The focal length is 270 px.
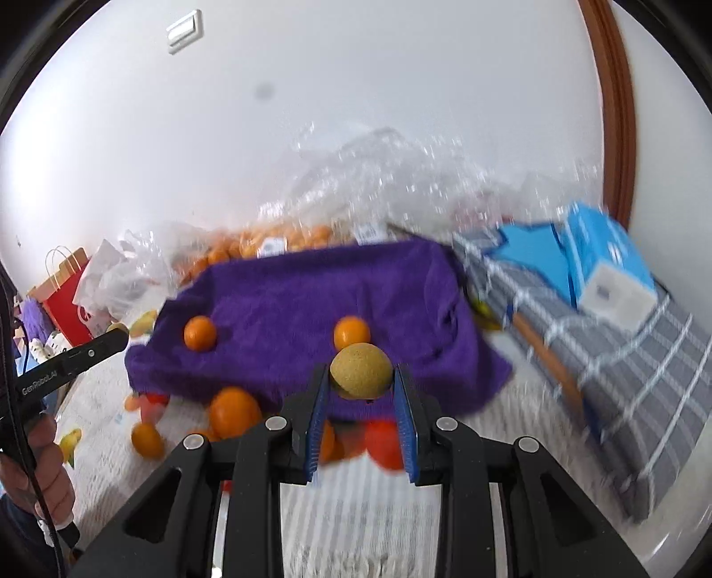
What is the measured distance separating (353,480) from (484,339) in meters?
0.16

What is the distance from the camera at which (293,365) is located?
0.786ft

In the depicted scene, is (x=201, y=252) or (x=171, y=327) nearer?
(x=171, y=327)

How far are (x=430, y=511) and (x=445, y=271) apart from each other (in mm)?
213

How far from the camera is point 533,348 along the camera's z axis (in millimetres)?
190

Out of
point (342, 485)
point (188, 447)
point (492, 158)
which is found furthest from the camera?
point (492, 158)

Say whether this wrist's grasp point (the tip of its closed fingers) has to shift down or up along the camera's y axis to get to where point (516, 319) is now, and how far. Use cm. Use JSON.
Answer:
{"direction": "up", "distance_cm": 2.2}

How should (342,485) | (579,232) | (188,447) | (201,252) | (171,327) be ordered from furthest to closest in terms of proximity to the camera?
(201,252) → (171,327) → (579,232) → (342,485) → (188,447)

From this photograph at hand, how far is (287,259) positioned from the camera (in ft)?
1.17

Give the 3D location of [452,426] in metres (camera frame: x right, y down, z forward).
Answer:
(0.028, 0.038, 0.074)

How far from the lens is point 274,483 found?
5.5cm

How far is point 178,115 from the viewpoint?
14.54 inches

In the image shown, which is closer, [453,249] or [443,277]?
[443,277]

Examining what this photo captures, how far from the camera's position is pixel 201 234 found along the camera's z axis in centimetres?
40.5

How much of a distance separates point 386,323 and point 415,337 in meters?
0.04

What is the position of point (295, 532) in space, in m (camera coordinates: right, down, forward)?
(-0.042, 0.146, 0.124)

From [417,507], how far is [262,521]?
0.438 feet

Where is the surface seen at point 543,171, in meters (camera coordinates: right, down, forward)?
(0.326, -0.236, 0.371)

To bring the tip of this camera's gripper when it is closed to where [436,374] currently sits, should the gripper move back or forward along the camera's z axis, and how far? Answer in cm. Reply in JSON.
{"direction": "forward", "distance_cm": 4.2}

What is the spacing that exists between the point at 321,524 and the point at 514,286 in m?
0.23

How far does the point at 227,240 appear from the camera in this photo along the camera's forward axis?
46.0cm

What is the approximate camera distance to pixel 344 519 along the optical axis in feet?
0.43

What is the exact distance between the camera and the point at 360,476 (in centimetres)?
15.5

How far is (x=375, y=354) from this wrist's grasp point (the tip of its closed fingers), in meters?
0.02

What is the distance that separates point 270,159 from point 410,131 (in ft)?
0.81

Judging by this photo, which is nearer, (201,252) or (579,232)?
(579,232)

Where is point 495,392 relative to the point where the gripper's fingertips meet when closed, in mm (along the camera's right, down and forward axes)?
(101, 32, 54)
